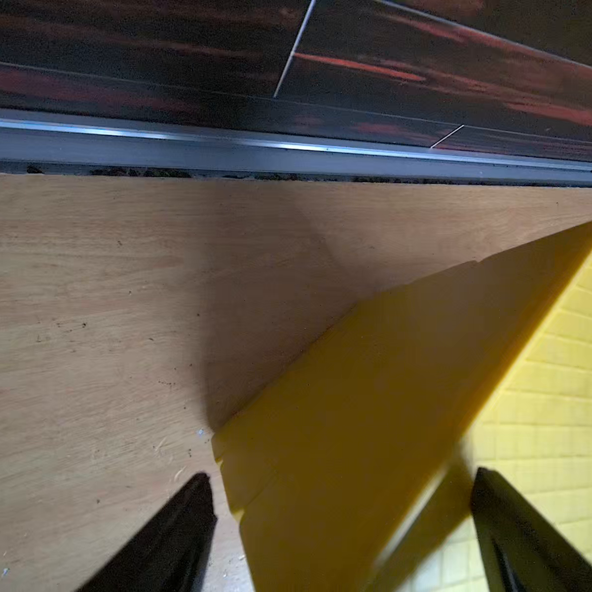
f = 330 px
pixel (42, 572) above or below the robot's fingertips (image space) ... below
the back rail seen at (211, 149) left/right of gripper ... left
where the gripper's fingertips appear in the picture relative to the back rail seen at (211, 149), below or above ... below
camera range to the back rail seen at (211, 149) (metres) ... 0.32
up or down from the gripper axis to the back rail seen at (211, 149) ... up
